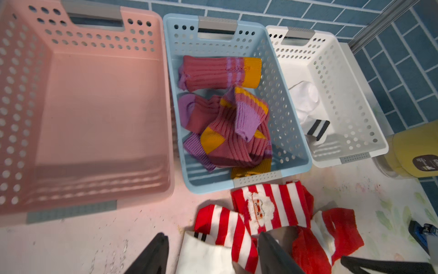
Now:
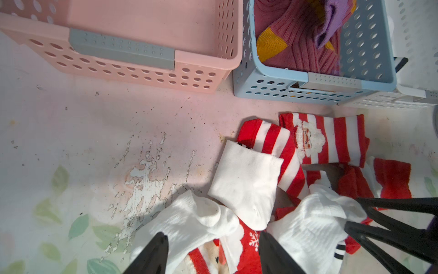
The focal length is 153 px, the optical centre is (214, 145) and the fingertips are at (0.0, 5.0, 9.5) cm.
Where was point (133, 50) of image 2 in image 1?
[81, 212]
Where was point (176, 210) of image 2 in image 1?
out of view
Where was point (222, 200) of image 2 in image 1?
out of view
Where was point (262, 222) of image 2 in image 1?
out of view
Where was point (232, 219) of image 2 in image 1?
out of view
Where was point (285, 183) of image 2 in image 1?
[242, 260]
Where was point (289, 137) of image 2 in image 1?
[238, 219]
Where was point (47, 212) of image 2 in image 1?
out of view
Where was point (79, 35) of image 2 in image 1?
[34, 216]
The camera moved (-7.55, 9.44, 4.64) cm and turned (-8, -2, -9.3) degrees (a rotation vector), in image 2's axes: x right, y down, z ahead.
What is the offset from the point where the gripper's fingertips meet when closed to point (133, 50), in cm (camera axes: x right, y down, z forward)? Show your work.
Same point in image 1: (81, 212)
Lens distortion: small, but non-square pixels can throw off triangulation
Depth ≈ 12.9 cm
Right of the camera ≈ -6.8 cm
Down from the camera ≈ -7.6 cm
Offset = (right, down, depth) - fingertips = (-6.8, -7.6, 12.9) - (0.0, 5.0, 9.5) = (-6.8, -12.6, 3.4) cm
Between the fingers? no
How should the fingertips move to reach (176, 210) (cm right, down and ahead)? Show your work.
Same point in image 1: out of view, so can't triangulate
Depth ≈ 18.3 cm
Right of the camera ≈ -4.5 cm
Down from the camera ≈ 7.1 cm
Offset = (right, down, depth) - fingertips = (-4.5, 7.1, 18.3) - (0.0, 5.0, 9.5) = (-4.5, 2.1, 8.8) cm
Between the fingers? no
